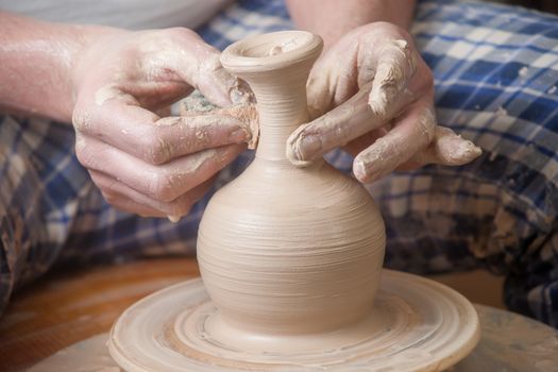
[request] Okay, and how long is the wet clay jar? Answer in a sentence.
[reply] I'd put the wet clay jar at 0.185 m.
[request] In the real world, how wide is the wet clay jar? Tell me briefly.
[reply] About 0.105 m across.
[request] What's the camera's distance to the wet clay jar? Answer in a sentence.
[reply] It's about 0.795 m away.
